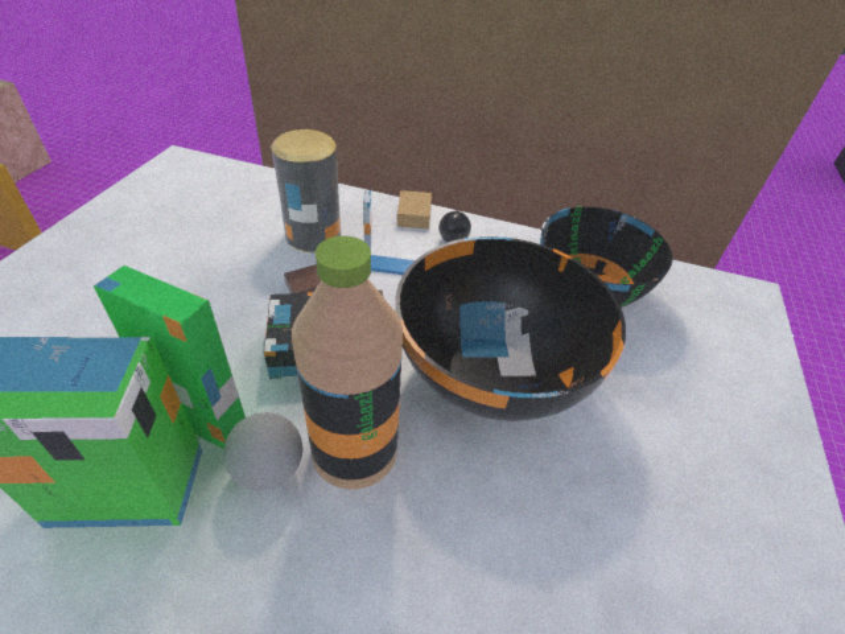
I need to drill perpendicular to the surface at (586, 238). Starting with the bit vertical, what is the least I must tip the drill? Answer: 64 degrees.
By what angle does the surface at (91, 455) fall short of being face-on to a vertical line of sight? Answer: 90 degrees.
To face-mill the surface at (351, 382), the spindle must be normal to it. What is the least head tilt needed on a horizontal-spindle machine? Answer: 0 degrees.
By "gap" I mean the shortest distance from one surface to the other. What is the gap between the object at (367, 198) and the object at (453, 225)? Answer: 7.9 cm.
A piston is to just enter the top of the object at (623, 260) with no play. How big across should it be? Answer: 13.1 cm.
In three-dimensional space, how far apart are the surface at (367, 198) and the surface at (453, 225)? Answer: 10.5 cm.
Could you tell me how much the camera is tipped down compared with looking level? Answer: 45 degrees.
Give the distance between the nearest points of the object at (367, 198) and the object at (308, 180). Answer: 2.9 cm.
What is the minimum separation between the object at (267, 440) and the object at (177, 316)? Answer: 0.9 cm.
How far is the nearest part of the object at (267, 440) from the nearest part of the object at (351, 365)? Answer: 0.5 cm.
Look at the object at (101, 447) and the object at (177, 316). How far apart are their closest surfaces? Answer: 0.8 cm.
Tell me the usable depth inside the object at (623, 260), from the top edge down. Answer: 6.3 cm.
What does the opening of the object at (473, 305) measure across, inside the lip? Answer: 18.2 cm.
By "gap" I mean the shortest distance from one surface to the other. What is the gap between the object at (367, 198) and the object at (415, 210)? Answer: 3.9 cm.
